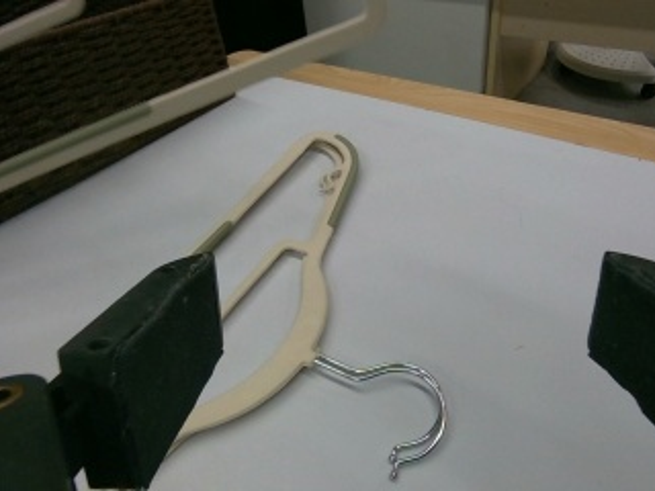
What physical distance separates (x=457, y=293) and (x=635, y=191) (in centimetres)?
16.9

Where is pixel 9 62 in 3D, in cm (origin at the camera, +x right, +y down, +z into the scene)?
(-24.9, -14.4, 37.0)

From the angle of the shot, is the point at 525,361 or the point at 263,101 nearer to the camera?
the point at 525,361

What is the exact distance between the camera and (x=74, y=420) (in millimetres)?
65

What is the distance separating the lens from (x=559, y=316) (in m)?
0.24

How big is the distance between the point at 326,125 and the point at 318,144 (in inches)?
1.83

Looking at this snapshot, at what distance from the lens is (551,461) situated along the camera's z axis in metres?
0.19

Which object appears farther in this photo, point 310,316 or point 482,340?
point 310,316

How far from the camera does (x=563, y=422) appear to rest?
202 millimetres

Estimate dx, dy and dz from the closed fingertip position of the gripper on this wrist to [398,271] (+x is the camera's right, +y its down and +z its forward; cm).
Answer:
(2.9, 1.0, 18.1)

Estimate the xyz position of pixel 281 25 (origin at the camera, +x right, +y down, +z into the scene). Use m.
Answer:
(-0.141, -0.687, 1.398)

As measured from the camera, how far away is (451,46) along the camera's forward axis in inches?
56.25

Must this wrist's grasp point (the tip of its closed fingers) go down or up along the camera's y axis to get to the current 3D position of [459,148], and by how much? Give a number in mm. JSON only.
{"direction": "up", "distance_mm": 93}

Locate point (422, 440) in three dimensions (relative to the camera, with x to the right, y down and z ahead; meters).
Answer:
(0.045, 0.093, 0.208)

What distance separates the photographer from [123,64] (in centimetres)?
43.2

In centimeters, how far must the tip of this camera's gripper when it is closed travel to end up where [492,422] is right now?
14.0

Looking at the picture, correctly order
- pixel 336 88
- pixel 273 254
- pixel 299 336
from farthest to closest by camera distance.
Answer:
pixel 336 88 > pixel 273 254 > pixel 299 336

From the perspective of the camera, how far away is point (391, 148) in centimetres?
40.4

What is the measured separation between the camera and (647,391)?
0.247 feet

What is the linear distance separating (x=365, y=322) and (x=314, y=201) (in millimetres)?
130

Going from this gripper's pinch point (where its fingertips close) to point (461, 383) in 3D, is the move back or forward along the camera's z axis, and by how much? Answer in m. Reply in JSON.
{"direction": "forward", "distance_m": 0.115}

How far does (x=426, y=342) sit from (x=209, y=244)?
17.4 centimetres

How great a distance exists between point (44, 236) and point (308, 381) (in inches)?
10.75

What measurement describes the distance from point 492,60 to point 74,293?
4.701ft

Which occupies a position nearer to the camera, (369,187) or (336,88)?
(369,187)

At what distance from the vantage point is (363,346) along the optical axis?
0.25 m

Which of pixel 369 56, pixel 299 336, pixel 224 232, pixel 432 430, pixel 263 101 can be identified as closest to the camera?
pixel 432 430
